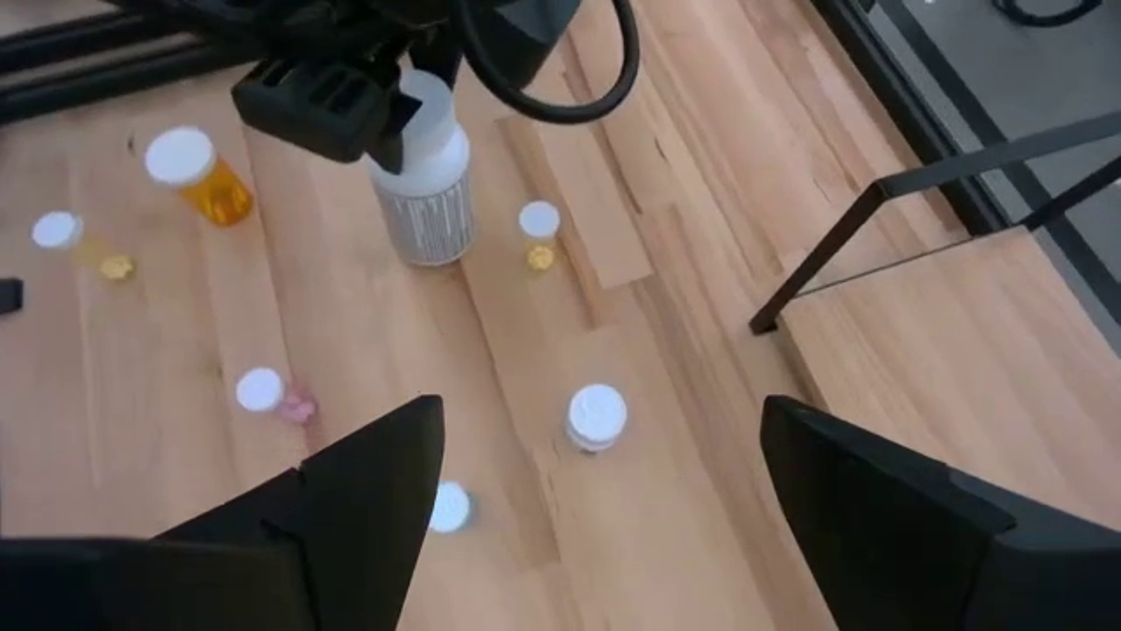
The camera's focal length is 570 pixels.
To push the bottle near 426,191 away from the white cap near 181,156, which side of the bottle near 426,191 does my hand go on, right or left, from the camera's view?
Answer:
left
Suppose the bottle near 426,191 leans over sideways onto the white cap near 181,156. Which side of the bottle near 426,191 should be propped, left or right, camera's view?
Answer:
left
